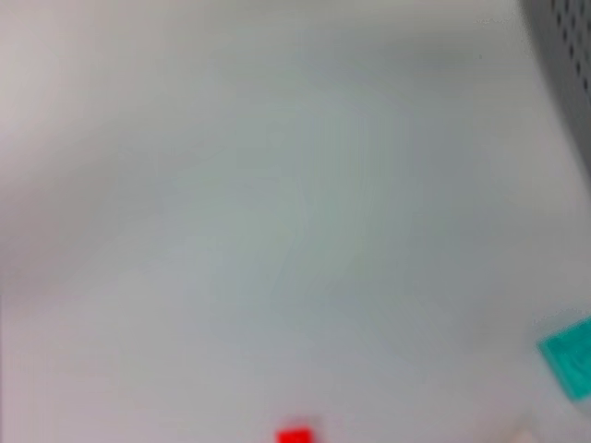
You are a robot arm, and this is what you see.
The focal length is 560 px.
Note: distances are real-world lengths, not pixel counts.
- Give an estimate of the distance between pixel column 223, row 141 and pixel column 283, row 406.
- Roughly 14.6 centimetres.
- Find the depth of pixel column 246, row 54.
- 33.3 centimetres or so.
- What is the depth value of pixel column 223, row 141?
- It's roughly 31.5 centimetres from the lens.
- i need the depth for pixel column 94, row 301
- Estimated at 28.9 centimetres.
- distance camera pixel column 235, row 294
- I'd say 28.7 centimetres.
- What distance separates pixel column 246, row 54 from pixel column 235, row 294?
- Best guess: 14.4 centimetres.
- distance from camera to pixel column 283, row 406?
- Around 27.0 centimetres.
